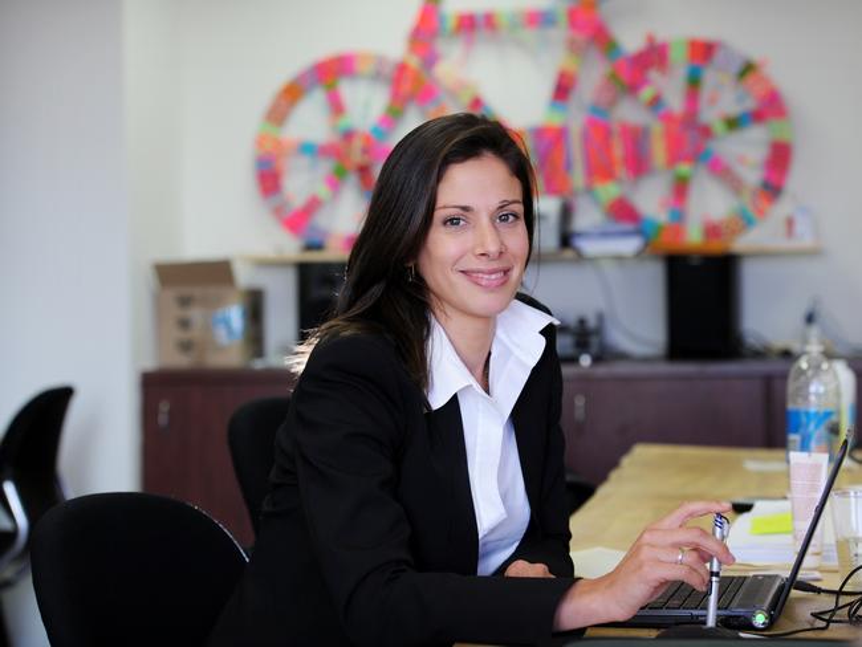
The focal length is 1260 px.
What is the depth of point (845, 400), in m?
2.957
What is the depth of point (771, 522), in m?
2.193
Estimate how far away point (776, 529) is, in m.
1.996
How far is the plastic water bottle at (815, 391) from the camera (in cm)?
287.3
